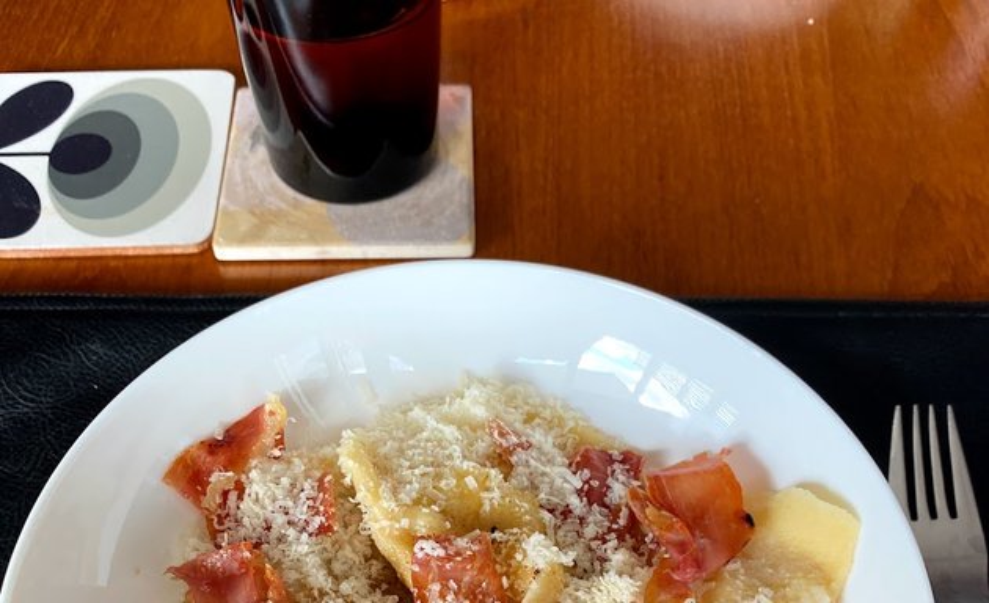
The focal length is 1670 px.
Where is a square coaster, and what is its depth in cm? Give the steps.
Position in the image: (343, 223)
Edge pixels: (217, 214), (471, 189)
Apparent size = √((471 − 217)² + (214 − 189)²) = 255 px
Actual size ≈ 10.0 cm
Distance from the camera = focal length × actual size ÷ apparent size = 1670 × 10.0 ÷ 255 = 65.5 cm
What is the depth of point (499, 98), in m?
0.69
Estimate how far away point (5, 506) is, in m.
0.58
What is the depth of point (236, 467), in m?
0.55
